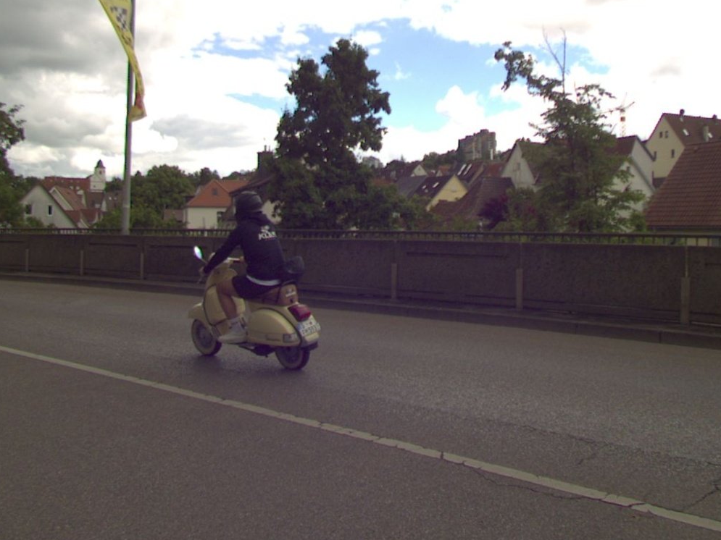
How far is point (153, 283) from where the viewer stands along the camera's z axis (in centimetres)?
1465

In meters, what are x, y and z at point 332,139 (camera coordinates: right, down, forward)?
(-0.86, -3.89, 21.85)

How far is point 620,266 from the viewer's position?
8.76 m

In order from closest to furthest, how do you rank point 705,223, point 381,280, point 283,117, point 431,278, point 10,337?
point 381,280 → point 10,337 → point 431,278 → point 283,117 → point 705,223

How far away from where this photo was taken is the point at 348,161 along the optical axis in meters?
21.4

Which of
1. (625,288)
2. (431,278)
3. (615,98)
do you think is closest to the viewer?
(625,288)

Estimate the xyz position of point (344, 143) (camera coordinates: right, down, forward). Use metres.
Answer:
(-0.48, -3.77, 21.93)

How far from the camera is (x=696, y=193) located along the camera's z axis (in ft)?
132

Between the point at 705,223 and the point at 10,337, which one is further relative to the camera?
the point at 705,223

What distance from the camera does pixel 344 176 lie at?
21.2 metres

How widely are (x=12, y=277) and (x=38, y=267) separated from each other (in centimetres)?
59

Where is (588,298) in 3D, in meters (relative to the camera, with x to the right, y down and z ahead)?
(2.84, 0.34, 9.02)

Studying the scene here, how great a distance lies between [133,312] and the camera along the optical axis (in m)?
11.6

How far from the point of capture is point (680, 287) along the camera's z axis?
832 cm

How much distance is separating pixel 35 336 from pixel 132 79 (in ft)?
28.7

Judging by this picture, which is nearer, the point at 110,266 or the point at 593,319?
the point at 593,319

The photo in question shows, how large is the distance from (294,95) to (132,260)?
9864 mm

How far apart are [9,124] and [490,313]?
1176 inches

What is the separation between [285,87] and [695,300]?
668 inches

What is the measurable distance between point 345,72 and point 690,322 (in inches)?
619

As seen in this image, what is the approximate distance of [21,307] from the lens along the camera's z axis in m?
12.7

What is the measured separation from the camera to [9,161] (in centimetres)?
3216

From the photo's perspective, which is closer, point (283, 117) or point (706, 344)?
point (706, 344)
